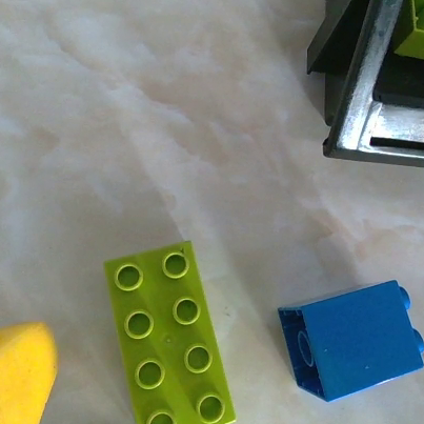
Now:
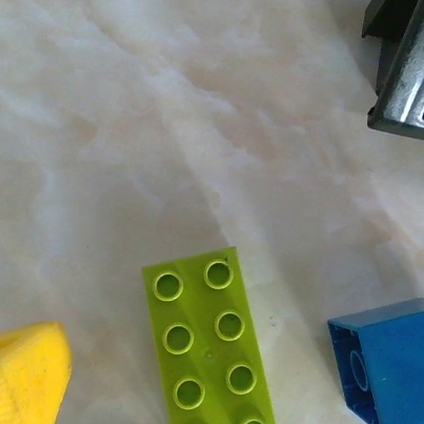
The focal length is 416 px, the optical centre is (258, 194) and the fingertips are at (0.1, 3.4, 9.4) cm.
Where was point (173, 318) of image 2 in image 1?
[134, 306]
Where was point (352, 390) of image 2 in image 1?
[301, 369]
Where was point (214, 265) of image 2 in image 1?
[171, 257]
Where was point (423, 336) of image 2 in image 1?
[359, 311]
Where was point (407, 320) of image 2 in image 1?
[346, 299]
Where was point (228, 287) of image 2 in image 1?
[185, 276]
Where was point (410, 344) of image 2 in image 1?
[348, 319]
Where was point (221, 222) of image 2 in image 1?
[177, 221]
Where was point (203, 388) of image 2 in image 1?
[163, 369]
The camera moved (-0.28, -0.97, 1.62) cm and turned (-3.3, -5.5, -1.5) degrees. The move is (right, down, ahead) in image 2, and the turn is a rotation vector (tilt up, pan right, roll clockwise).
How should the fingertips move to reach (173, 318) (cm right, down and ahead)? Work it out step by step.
In image 1: (134, 306)
Lens distortion: small
Corrected for the turn = (134, 306) rotated by (3.3, 5.5, 1.5) degrees = (175, 276)
Disparity in y = 276 - 318 = -42 px
Pixels from centre = 276 - 194 = 82 px
Depth = (focal length × move down - pixels from centre × move ahead) / disparity = (416 × (-0.97) - 82 × 1.62) / (-42) = (-403.52 - 132.84) / (-42) = -536.36 / (-42) = 12.8 cm
Right of the camera = (x - centre x) × depth / focal length = (173 - 258) × 12.8 / 416 = -2.6 cm
Down from the camera = (y - centre y) × depth / focal length = (318 - 194) × 12.8 / 416 = 3.8 cm
From the fingertips = (right, down, depth) - fingertips = (-2.6, 3.8, 12.8) - (0.1, 3.4, 9.4) = (-2.7, 0.4, 3.4) cm
Between the fingers? no
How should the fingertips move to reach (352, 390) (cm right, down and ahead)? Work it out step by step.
In image 1: (301, 369)
Lens distortion: small
Corrected for the turn = (301, 369) rotated by (3.3, 5.5, 1.5) degrees = (336, 345)
Disparity in y = 345 - 390 = -45 px
Pixels from centre = 345 - 194 = 151 px
Depth = (focal length × move down - pixels from centre × move ahead) / disparity = (416 × (-0.97) - 151 × 1.62) / (-45) = (-403.52 - 244.62) / (-45) = -648.14 / (-45) = 14.4 cm
Right of the camera = (x - centre x) × depth / focal length = (352 - 258) × 14.4 / 416 = 3.3 cm
Down from the camera = (y - centre y) × depth / focal length = (390 - 194) × 14.4 / 416 = 6.8 cm
From the fingertips = (right, down, depth) - fingertips = (3.3, 6.8, 14.4) - (0.1, 3.4, 9.4) = (3.2, 3.4, 5.0) cm
Between the fingers? no
